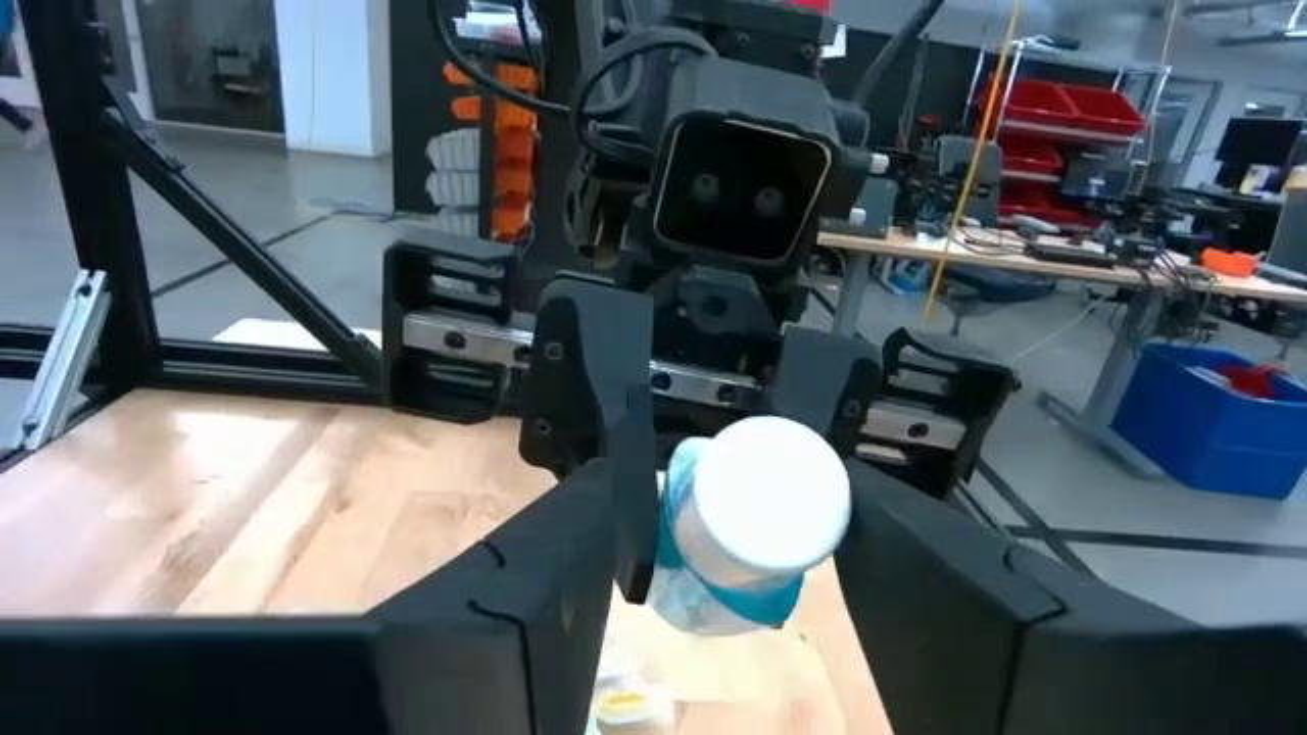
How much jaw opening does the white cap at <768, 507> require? about 0.8 in
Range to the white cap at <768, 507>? about 3.5 in
